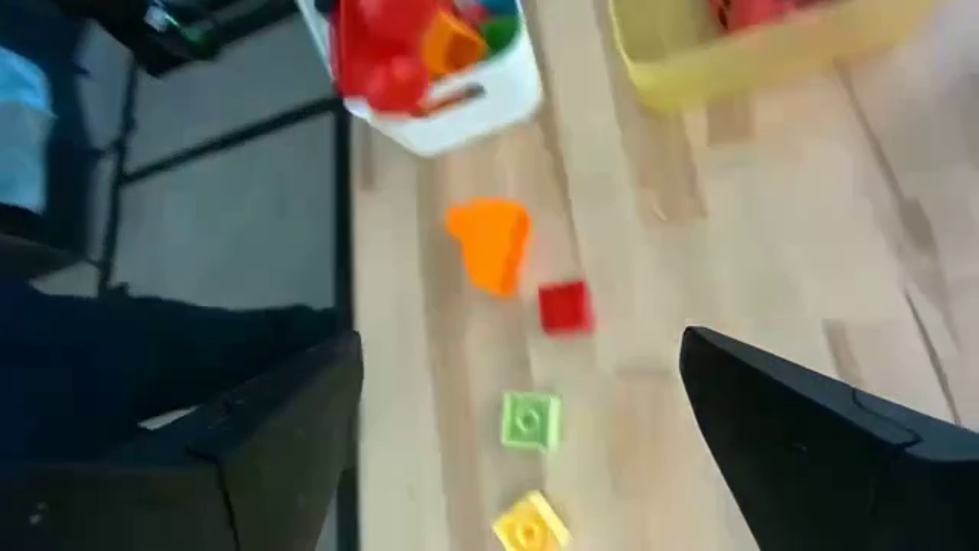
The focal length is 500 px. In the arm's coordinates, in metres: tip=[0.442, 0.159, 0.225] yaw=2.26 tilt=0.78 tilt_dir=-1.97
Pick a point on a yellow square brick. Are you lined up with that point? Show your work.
Yellow square brick: pixel (528, 528)
Going straight down, the gripper lands at: (660, 406)
Offset right in the image: about -0.080 m
Offset up in the image: about -0.069 m
Image right, in the arm's axes = (cos(yaw), sin(yaw)) = (cos(2.26), sin(2.26)) = (-0.636, 0.772)
Image up, in the arm's axes = (-sin(yaw), cos(yaw)) = (-0.772, -0.636)
Move = offset right * image right + offset up * image up = -0.080 * (-0.636, 0.772) + (-0.069) * (-0.772, -0.636) = (0.104, -0.018) m
Goal = tip + move = (0.442, 0.159) + (0.104, -0.018) = (0.546, 0.141) m
Distance to move = sqrt(0.104^2 + (-0.018)^2) = 0.106 m
Lined up (within 0.02 m)? 0.106 >= 0.02, so no
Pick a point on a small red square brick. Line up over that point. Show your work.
Small red square brick: pixel (566, 303)
Going straight down, the gripper lands at: (660, 406)
Offset right in the image: about -0.050 m
Offset up in the image: about 0.066 m
Image right, in the arm's axes = (cos(yaw), sin(yaw)) = (cos(2.26), sin(2.26)) = (-0.636, 0.772)
Image up, in the arm's axes = (-sin(yaw), cos(yaw)) = (-0.772, -0.636)
Move = offset right * image right + offset up * image up = -0.050 * (-0.636, 0.772) + 0.066 * (-0.772, -0.636) = (-0.019, -0.081) m
Goal = tip + move = (0.442, 0.159) + (-0.019, -0.081) = (0.423, 0.078) m
Distance to move = sqrt((-0.019)^2 + (-0.081)^2) = 0.083 m
Already lined up (within 0.02 m)? 0.083 >= 0.02, so no
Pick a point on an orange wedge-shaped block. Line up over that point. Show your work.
Orange wedge-shaped block: pixel (491, 221)
Going straight down, the gripper lands at: (660, 406)
Offset right in the image: about -0.095 m
Offset up in the image: about 0.125 m
Image right, in the arm's axes = (cos(yaw), sin(yaw)) = (cos(2.26), sin(2.26)) = (-0.636, 0.772)
Image up, in the arm's axes = (-sin(yaw), cos(yaw)) = (-0.772, -0.636)
Move = offset right * image right + offset up * image up = -0.095 * (-0.636, 0.772) + 0.125 * (-0.772, -0.636) = (-0.036, -0.153) m
Goal = tip + move = (0.442, 0.159) + (-0.036, -0.153) = (0.406, 0.006) m
Distance to move = sqrt((-0.036)^2 + (-0.153)^2) = 0.157 m
Already lined up (within 0.02 m)? 0.157 >= 0.02, so no
